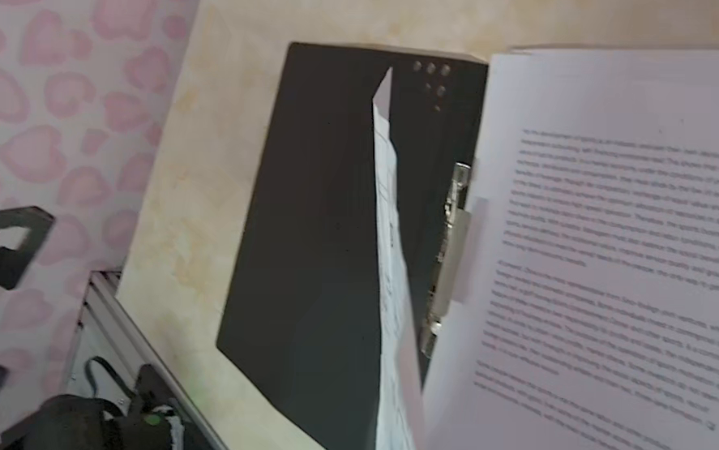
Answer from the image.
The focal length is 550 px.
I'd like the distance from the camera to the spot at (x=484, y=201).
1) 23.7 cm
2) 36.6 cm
2)
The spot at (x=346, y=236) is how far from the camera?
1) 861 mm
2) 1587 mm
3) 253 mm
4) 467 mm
4)
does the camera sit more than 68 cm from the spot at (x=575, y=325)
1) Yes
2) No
2)
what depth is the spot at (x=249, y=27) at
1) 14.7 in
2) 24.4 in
2)
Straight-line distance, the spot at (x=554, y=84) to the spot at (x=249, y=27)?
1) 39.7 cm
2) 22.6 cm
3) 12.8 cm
1)
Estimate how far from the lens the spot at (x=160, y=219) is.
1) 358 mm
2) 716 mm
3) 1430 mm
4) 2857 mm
2)
